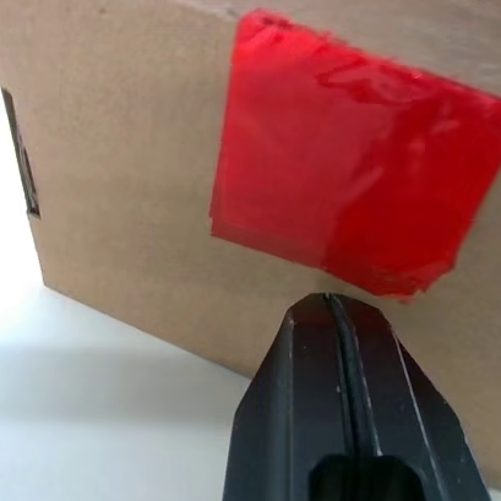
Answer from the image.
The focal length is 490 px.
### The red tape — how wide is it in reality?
4.1 centimetres

